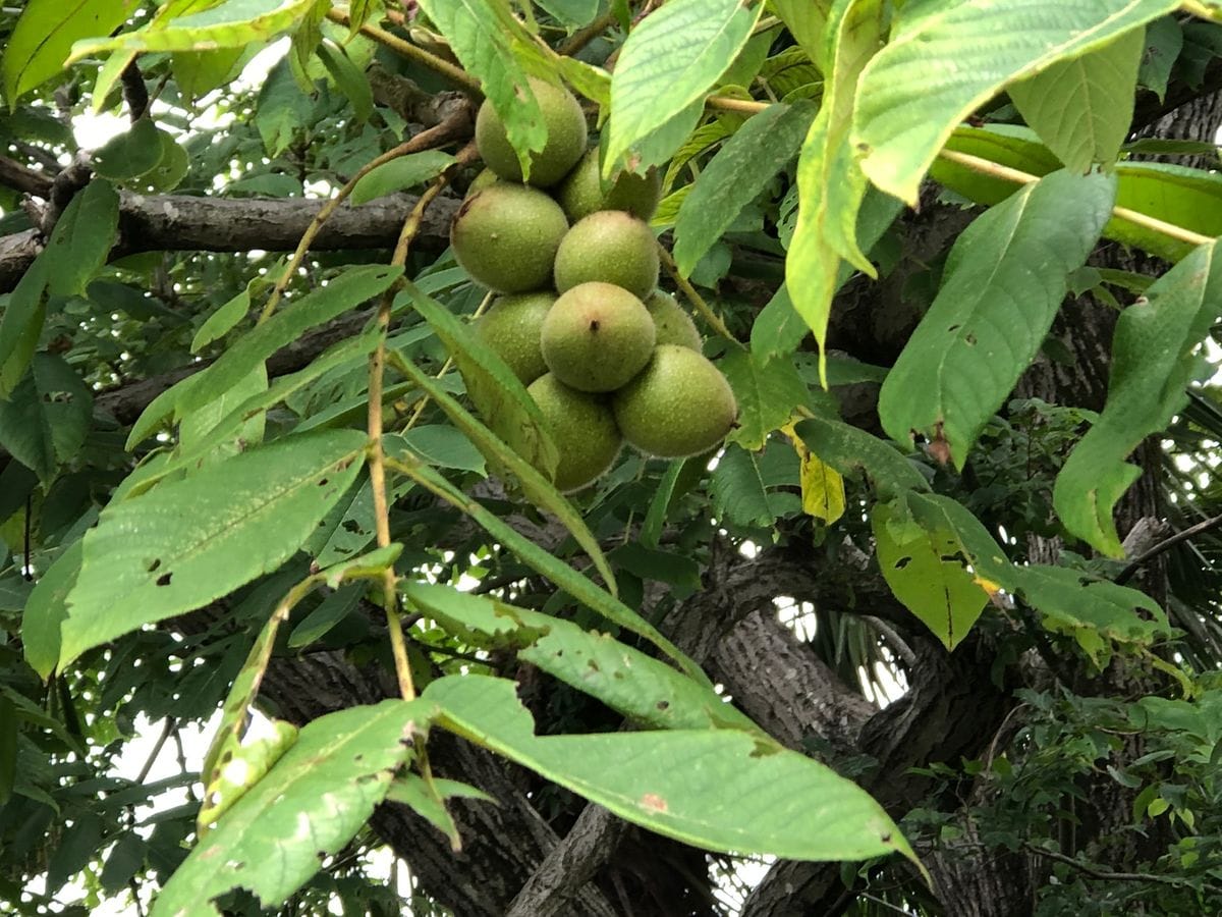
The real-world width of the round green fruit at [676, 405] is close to 3.9 centimetres.
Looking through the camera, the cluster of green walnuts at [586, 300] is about 62.0 centimetres away.
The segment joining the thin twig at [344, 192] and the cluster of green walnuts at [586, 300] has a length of 9.7 centimetres.
